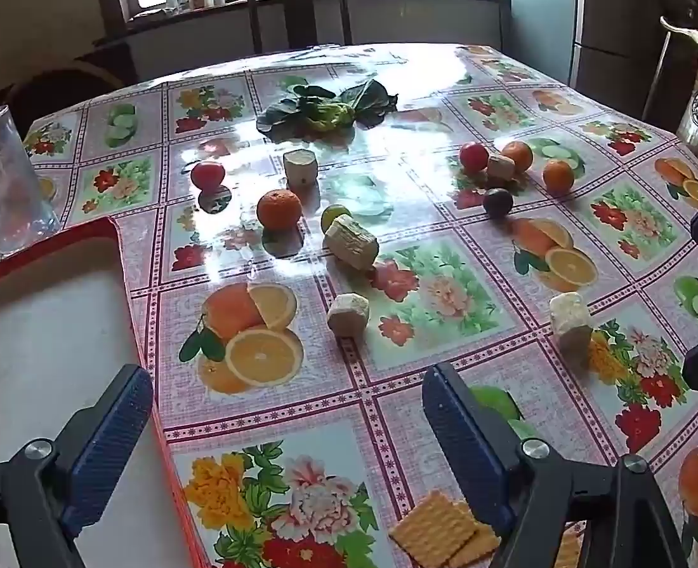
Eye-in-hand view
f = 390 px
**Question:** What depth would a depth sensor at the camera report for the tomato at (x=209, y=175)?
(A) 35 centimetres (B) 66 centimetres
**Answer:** A

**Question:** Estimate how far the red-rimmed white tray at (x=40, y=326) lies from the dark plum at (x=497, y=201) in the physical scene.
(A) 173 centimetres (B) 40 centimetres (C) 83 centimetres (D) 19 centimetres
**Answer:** B

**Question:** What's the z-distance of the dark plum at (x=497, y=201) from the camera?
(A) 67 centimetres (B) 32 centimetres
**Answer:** B

